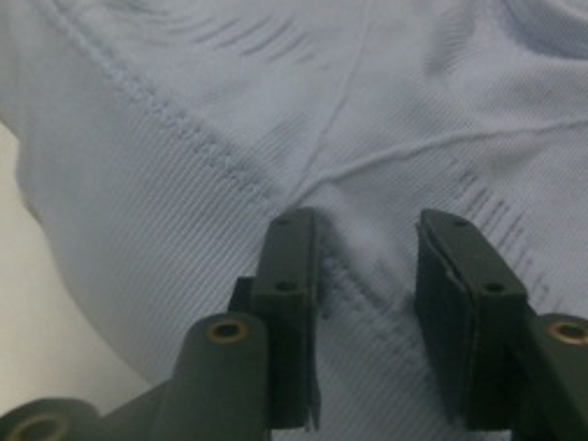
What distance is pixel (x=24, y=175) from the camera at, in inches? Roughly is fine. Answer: ~6 in
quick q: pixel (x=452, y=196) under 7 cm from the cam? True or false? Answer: false
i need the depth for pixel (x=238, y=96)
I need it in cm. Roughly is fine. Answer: ~12 cm
